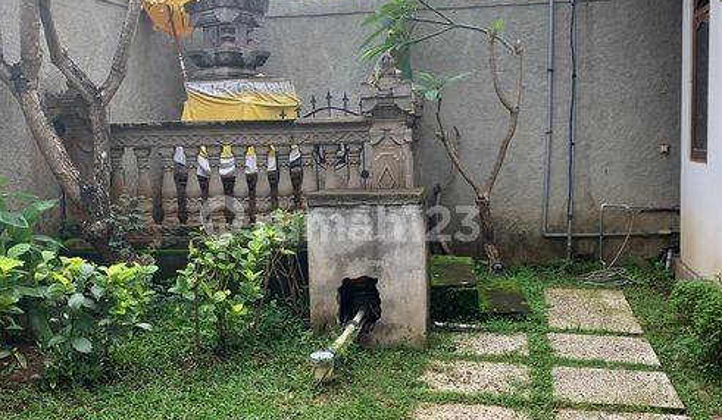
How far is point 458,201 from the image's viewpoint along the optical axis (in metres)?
7.19

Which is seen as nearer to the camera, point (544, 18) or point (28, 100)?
point (28, 100)

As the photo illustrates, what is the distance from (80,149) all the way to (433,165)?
3184 millimetres

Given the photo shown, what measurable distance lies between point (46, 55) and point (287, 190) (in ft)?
6.59

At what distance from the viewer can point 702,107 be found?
603cm

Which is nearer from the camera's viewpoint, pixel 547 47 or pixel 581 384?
pixel 581 384

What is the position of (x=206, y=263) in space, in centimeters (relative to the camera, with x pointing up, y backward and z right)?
(-29, -420, -85)

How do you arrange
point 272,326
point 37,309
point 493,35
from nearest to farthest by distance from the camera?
1. point 37,309
2. point 272,326
3. point 493,35

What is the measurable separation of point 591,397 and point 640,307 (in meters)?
2.07

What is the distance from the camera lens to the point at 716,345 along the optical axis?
4.07 metres

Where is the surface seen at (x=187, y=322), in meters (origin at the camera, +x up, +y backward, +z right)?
(-0.70, -4.72, -1.07)

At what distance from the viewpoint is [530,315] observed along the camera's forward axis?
210 inches

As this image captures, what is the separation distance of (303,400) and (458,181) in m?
3.88

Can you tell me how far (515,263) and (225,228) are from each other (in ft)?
9.42

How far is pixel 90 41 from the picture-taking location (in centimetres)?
610

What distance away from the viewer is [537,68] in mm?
6980

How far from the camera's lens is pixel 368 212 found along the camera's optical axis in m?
4.52

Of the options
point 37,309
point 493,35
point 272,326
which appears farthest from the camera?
point 493,35

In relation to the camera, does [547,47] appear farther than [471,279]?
Yes

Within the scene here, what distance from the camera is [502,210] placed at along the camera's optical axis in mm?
7134

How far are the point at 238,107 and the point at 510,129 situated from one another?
233 cm

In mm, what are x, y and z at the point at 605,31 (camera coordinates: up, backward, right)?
(1576, -6888, 2152)

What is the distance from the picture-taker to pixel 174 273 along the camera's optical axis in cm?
558
